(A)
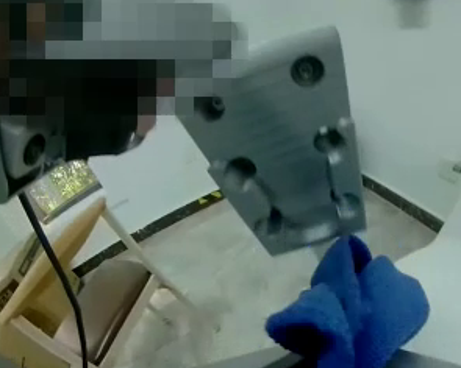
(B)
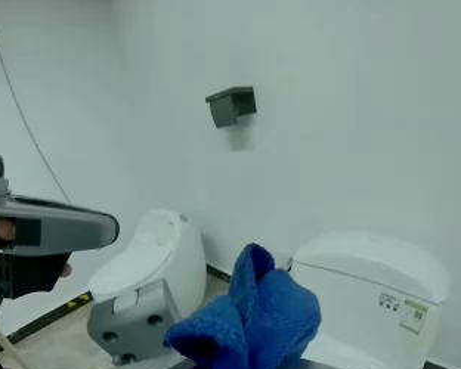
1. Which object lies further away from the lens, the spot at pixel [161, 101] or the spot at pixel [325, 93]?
the spot at pixel [161, 101]
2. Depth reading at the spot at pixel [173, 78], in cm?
118.1 cm
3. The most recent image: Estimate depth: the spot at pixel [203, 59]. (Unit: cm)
99.7 cm
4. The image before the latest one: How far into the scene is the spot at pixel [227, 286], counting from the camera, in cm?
115.6 cm
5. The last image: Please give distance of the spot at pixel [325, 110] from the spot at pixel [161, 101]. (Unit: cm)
96.2 cm
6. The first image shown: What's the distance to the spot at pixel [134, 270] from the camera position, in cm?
79.6 cm
